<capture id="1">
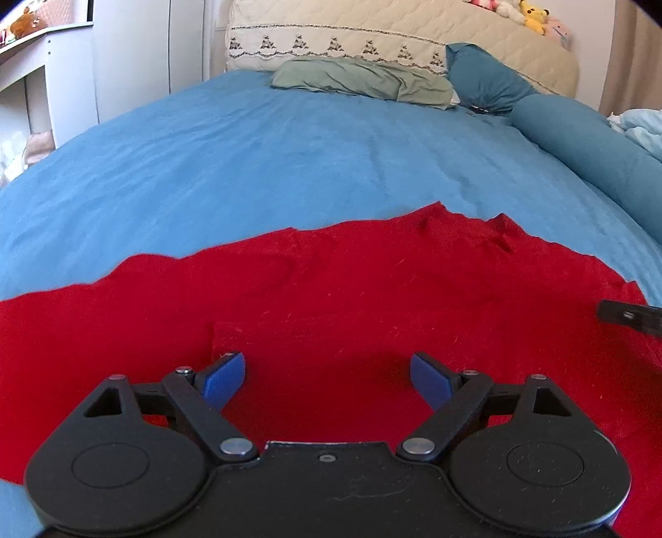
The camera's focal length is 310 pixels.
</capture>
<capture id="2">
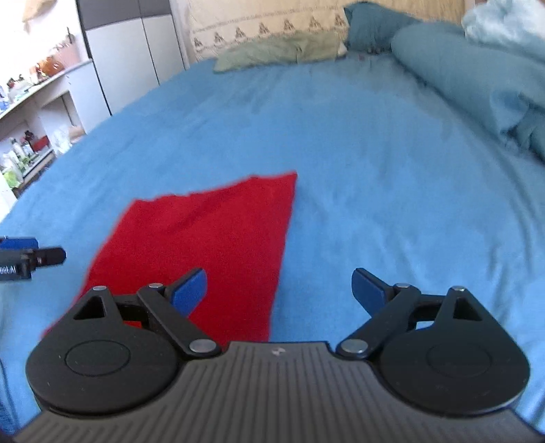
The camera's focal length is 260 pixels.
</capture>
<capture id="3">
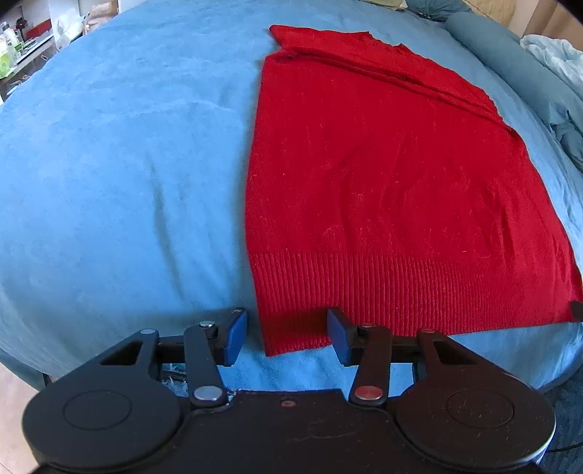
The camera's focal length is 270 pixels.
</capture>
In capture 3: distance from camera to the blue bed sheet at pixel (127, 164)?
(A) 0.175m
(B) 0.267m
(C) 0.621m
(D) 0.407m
(A) 0.175m
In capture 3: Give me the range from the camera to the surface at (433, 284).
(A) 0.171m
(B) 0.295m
(A) 0.171m
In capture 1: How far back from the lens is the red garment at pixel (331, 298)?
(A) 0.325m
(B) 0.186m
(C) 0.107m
(B) 0.186m
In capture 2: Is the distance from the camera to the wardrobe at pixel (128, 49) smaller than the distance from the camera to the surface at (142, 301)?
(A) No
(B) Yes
(A) No
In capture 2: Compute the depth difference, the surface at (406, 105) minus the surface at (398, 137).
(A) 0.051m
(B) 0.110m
(B) 0.110m
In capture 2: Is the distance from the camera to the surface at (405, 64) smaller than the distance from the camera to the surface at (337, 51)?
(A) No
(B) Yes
(B) Yes
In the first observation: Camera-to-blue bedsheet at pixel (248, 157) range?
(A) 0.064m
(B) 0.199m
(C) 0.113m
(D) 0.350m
(D) 0.350m
